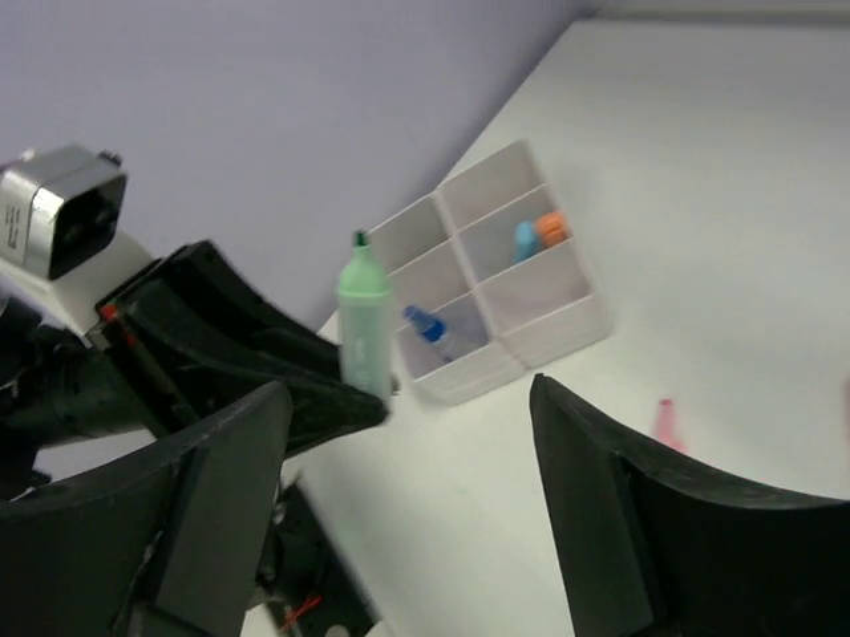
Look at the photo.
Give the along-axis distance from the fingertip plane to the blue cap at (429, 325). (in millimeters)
Along where the gripper points, the separation between its tips and the blue cap at (429, 325) is 206 mm.

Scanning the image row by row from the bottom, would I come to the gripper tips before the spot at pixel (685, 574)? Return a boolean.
False.

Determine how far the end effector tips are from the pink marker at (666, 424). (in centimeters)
Right now, the pink marker at (666, 424) is 32.7 cm from the gripper tips.

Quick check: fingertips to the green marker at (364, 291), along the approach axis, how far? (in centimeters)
Projected onto the approach axis, the distance from the fingertips to the green marker at (364, 291) comes to 6.7 cm.

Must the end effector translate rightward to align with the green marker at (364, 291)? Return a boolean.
false

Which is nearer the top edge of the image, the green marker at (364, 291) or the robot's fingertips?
The green marker at (364, 291) is nearer the top of the image than the robot's fingertips.

